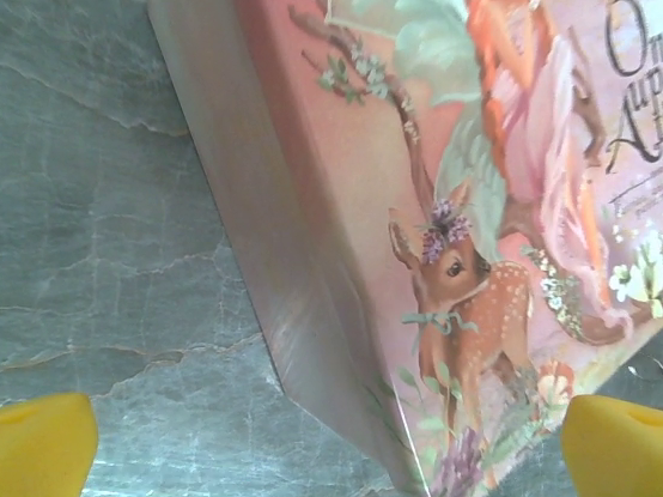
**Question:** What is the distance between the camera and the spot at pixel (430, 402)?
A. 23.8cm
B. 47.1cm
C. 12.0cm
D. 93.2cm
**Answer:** C

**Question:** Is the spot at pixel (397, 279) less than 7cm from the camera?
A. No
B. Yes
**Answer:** A

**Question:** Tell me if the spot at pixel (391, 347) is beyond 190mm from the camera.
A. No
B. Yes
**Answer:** A

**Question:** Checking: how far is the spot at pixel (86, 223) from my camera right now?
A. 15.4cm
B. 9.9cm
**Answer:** A

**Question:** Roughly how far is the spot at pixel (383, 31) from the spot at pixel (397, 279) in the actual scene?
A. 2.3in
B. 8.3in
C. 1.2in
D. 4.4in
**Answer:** A

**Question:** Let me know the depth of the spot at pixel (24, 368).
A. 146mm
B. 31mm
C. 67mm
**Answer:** A

